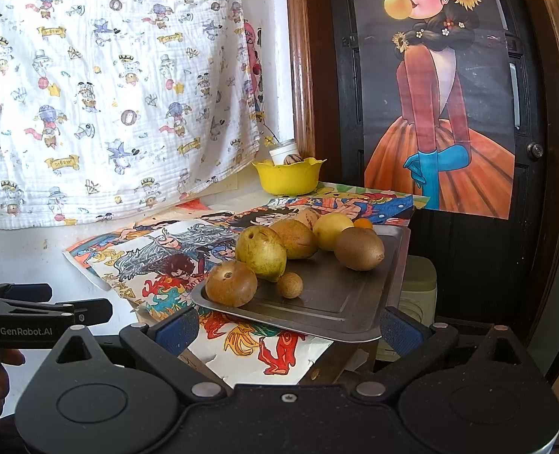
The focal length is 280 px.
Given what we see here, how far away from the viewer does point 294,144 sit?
0.768 m

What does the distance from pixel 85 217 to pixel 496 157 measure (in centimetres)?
119.9

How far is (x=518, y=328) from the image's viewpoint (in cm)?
76.3

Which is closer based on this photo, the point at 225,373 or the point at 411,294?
the point at 225,373

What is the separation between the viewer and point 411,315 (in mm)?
798

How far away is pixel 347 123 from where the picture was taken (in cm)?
102.8

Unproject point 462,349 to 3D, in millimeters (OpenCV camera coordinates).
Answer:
(58, 38, 69)

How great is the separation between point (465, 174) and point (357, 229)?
2.574ft

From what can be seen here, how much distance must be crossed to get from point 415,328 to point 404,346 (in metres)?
0.012

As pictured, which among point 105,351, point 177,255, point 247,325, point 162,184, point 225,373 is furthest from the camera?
point 162,184

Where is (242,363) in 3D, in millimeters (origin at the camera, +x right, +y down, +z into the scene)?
(-28, 99, 187)

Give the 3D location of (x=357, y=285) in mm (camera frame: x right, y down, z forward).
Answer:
(83, 62, 289)

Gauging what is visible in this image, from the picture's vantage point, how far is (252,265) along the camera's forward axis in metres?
0.277

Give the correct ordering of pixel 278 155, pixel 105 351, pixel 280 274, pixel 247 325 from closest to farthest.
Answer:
pixel 105 351
pixel 247 325
pixel 280 274
pixel 278 155

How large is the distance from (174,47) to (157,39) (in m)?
0.051

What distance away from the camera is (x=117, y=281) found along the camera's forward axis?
291 mm

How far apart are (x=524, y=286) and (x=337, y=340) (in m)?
1.104

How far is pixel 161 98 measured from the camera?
0.538m

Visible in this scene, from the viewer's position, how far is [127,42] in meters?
0.444

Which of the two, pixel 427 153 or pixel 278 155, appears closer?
pixel 278 155

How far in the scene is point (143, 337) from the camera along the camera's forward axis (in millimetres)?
77

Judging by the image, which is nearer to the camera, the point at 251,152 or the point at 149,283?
the point at 149,283

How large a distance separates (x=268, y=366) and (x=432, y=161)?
96.1cm
